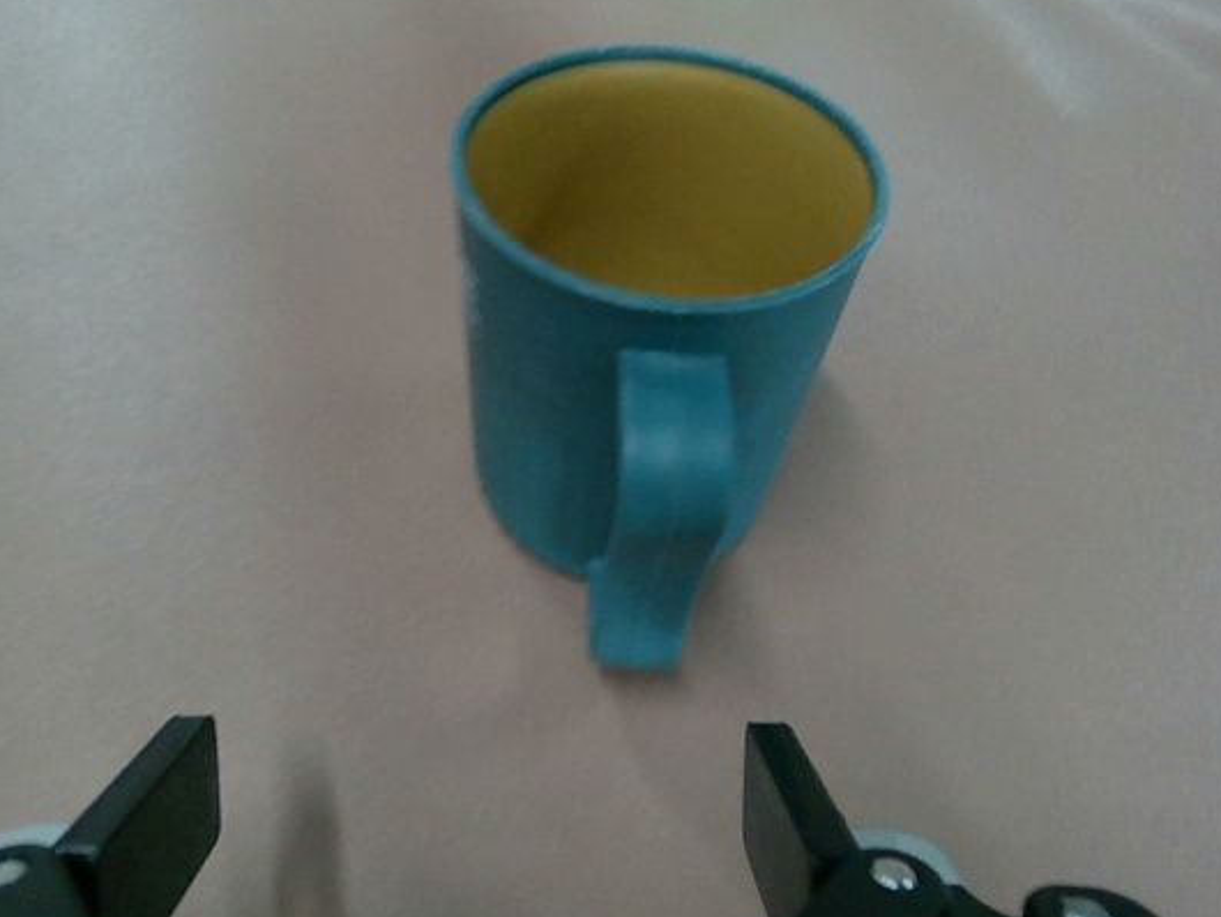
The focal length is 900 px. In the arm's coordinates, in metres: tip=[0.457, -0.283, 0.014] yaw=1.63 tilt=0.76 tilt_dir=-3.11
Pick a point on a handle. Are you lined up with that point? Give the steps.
Handle: pixel (676, 406)
Where the gripper would land if it went straight down: (489, 774)
Gap right in the picture ~ 0.031 m
Gap up in the picture ~ 0.033 m
Picture right, in the arm's axes = (cos(yaw), sin(yaw)) = (cos(1.63), sin(1.63)) = (-0.059, 0.998)
Picture up, in the arm's axes = (-sin(yaw), cos(yaw)) = (-0.998, -0.059)
Move = gap right * picture right + gap up * picture up = 0.031 * (-0.059, 0.998) + 0.033 * (-0.998, -0.059) = (-0.035, 0.029) m
Target = tip + move = (0.457, -0.283) + (-0.035, 0.029) = (0.422, -0.254) m
Length of the move = sqrt((-0.035)**2 + 0.029**2) = 0.045 m
Lined up (within 0.02 m)? 0.045 >= 0.02, so no
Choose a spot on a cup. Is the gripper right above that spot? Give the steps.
Cup: pixel (676, 210)
Where the gripper would land if it went straight down: (489, 774)
Gap right in the picture ~ 0.043 m
Gap up in the picture ~ 0.110 m
Picture right, in the arm's axes = (cos(yaw), sin(yaw)) = (cos(1.63), sin(1.63)) = (-0.059, 0.998)
Picture up, in the arm's axes = (-sin(yaw), cos(yaw)) = (-0.998, -0.059)
Move = gap right * picture right + gap up * picture up = 0.043 * (-0.059, 0.998) + 0.110 * (-0.998, -0.059) = (-0.112, 0.036) m
Target = tip + move = (0.457, -0.283) + (-0.112, 0.036) = (0.345, -0.247) m
Length of the move = sqrt((-0.112)**2 + 0.036**2) = 0.118 m
Lined up (within 0.02 m)? 0.118 >= 0.02, so no
